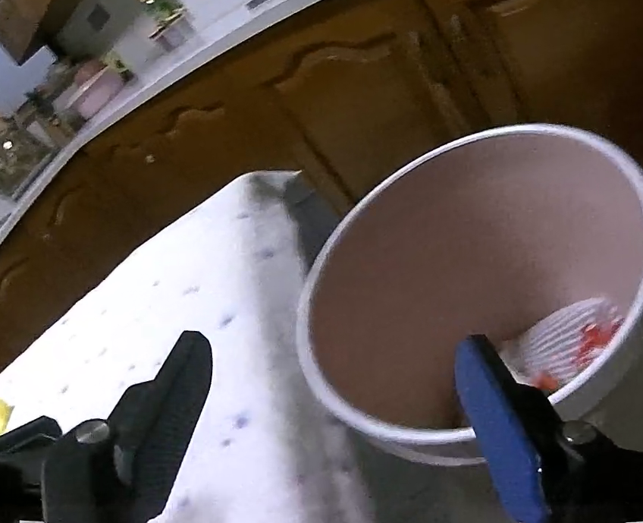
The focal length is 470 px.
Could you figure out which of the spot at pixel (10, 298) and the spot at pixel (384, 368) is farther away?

The spot at pixel (10, 298), by depth.

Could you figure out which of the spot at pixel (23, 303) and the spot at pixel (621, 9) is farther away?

The spot at pixel (23, 303), by depth.

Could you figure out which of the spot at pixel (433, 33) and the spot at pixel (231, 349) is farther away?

The spot at pixel (433, 33), by depth.

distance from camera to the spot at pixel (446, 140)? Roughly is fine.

Looks like 78 cm.

